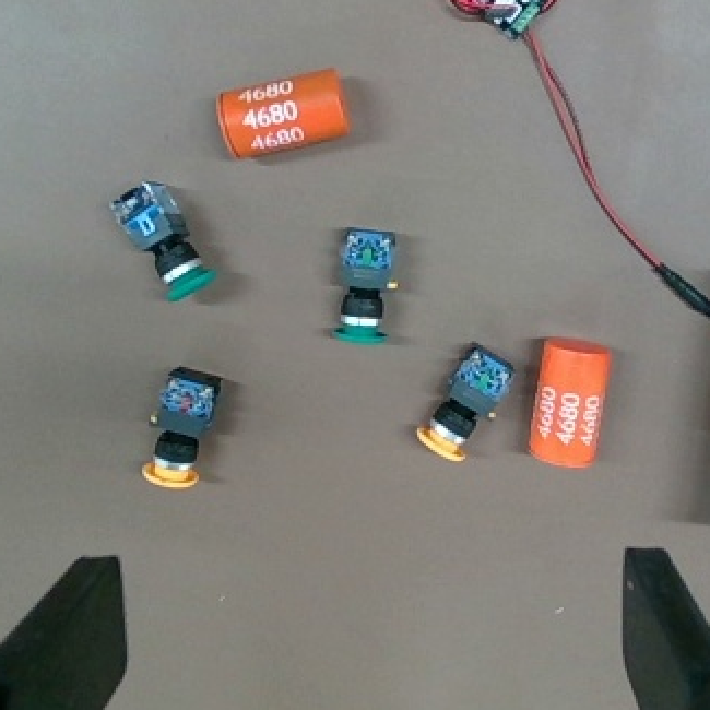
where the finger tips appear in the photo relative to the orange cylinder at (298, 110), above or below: Below.
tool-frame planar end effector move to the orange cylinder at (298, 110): Left: 7.8 centimetres / up: 11.8 centimetres.
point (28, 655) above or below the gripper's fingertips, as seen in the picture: Below.
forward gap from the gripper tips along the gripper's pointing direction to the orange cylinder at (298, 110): 39.7 centimetres.
